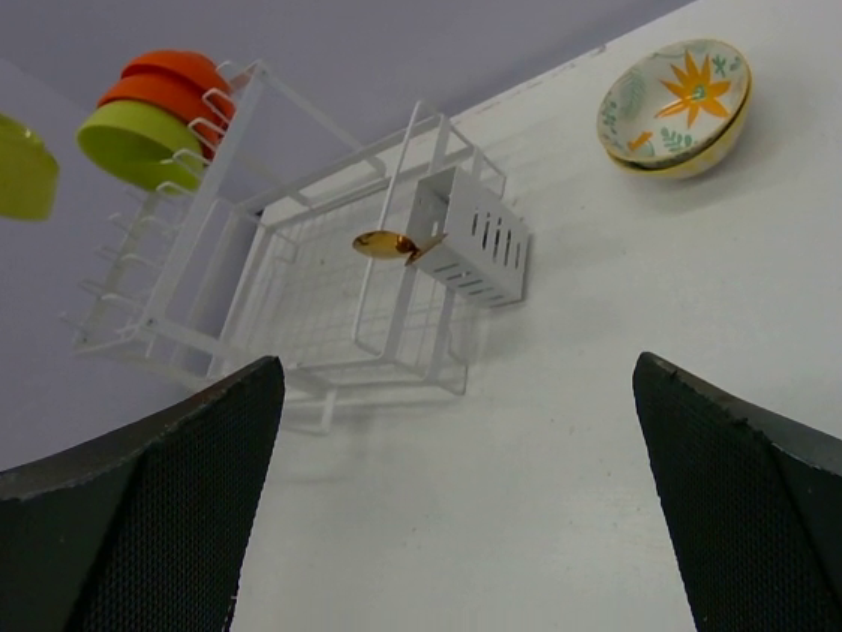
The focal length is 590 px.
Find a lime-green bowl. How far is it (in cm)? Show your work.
Location: (14, 168)
Edges: (15, 122), (15, 217)
Span in the image = 217 - 122 = 95 px
True span: about 6.9 cm
Depth = focal length * true span / span in the image = 590 * 6.9 / 95 = 42.9 cm
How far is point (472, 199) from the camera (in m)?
0.510
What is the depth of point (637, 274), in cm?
48.7
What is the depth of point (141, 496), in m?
0.083
